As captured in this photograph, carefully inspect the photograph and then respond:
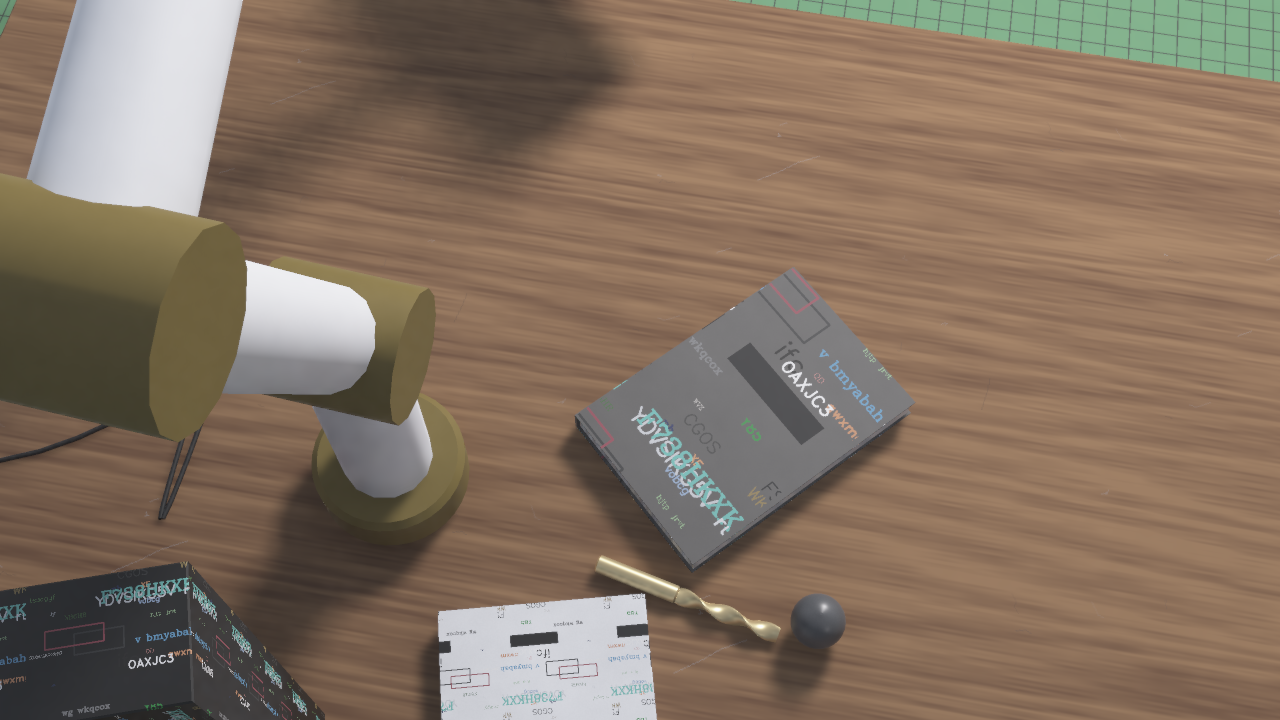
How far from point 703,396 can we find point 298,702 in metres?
0.31

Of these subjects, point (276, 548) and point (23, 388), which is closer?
point (23, 388)

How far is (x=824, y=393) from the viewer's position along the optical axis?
938mm

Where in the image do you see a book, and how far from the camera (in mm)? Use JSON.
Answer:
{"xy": [743, 417], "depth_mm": 931}

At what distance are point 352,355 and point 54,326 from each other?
0.25 m

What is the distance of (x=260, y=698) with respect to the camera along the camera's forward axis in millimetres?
696

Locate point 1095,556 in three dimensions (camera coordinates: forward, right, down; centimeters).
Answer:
(91.3, 28.1, 12.1)

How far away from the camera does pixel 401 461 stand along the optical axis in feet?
2.78

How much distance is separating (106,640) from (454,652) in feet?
1.01

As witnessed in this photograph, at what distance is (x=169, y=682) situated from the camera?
57.6 centimetres

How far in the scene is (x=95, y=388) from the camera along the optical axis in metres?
0.44

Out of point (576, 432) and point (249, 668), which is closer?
point (249, 668)

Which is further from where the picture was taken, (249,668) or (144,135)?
(249,668)

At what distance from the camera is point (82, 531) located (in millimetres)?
915

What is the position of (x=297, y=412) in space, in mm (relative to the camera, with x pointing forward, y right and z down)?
(949, -219, 34)

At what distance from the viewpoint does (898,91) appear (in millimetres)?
1058

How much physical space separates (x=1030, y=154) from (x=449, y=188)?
405 millimetres

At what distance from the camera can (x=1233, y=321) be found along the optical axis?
98.3 cm
